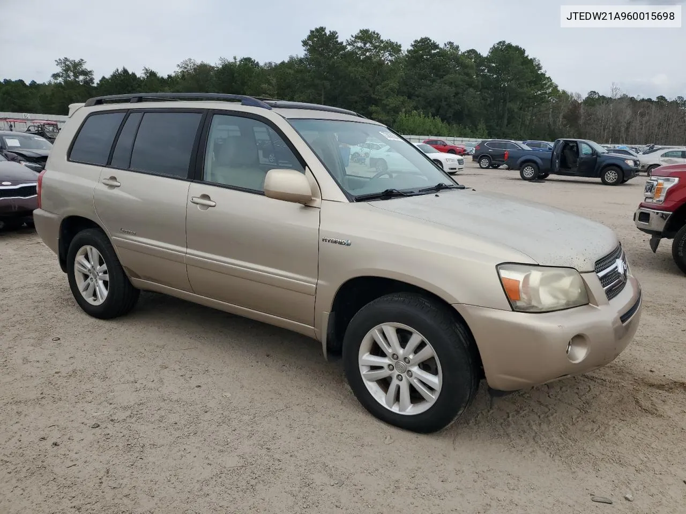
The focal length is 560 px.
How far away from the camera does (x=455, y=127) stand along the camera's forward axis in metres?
76.1

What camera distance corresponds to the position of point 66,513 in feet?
8.02

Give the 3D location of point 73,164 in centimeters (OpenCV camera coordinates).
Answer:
(-234, -80, 482)

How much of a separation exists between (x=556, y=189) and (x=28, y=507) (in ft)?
62.2

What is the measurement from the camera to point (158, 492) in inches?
102

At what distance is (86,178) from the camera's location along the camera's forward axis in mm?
4664

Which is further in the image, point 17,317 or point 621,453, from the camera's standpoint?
point 17,317

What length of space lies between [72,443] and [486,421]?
2324 millimetres

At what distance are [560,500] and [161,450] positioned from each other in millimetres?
1999

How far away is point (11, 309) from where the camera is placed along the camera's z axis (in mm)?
5172

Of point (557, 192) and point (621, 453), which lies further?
point (557, 192)

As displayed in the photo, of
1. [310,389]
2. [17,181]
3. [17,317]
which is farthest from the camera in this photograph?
[17,181]

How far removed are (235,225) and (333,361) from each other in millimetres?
1105

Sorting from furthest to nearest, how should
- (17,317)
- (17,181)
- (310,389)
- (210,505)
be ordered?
(17,181) → (17,317) → (310,389) → (210,505)

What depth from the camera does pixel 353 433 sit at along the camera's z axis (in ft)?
10.3

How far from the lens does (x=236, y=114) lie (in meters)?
3.93

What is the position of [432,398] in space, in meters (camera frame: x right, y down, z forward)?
(0.48, 0.77, 3.00)

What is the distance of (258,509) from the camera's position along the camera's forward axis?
2492mm

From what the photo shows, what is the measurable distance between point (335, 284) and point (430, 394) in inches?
32.4

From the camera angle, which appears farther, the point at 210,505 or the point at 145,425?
the point at 145,425

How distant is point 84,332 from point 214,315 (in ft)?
3.54

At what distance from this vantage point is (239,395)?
3555mm

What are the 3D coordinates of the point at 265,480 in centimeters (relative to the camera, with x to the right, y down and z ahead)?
(-38, 109, 270)
